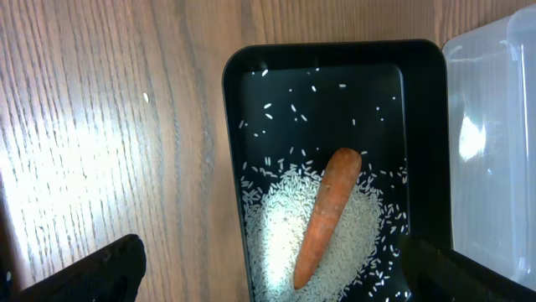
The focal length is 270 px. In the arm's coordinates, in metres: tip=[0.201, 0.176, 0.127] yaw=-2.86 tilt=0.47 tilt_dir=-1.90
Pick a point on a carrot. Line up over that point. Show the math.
Carrot: pixel (343, 169)
Going straight down, the gripper lands at: (221, 178)
Gap right in the image ≈ 0.095 m
Gap up in the image ≈ 0.010 m
Image right, in the arm's axes = (cos(yaw), sin(yaw)) = (cos(-2.86), sin(-2.86)) = (-0.961, -0.278)
Image up, in the arm's axes = (-sin(yaw), cos(yaw)) = (0.278, -0.961)
Move = gap right · image right + gap up · image up = 0.095 · (-0.961, -0.278) + 0.010 · (0.278, -0.961) = (-0.089, -0.036) m
New position = tip + move = (0.201, 0.176) + (-0.089, -0.036) = (0.112, 0.140) m
Length of the move = √((-0.089)² + (-0.036)²) = 0.096 m
Lined up before the move (within 0.02 m)? 0.096 ≥ 0.02, so no
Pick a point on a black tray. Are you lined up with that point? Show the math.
Black tray: pixel (391, 72)
Going straight down, the gripper lands at: (221, 178)
Gap right in the image ≈ 0.158 m
Gap up in the image ≈ 0.096 m
Image right, in the arm's axes = (cos(yaw), sin(yaw)) = (cos(-2.86), sin(-2.86)) = (-0.961, -0.278)
Image up, in the arm's axes = (-sin(yaw), cos(yaw)) = (0.278, -0.961)
Move = gap right · image right + gap up · image up = 0.158 · (-0.961, -0.278) + 0.096 · (0.278, -0.961) = (-0.125, -0.136) m
New position = tip + move = (0.201, 0.176) + (-0.125, -0.136) = (0.076, 0.040) m
Length of the move = √((-0.125)² + (-0.136)²) = 0.185 m
Lined up (within 0.02 m)? 0.185 ≥ 0.02, so no
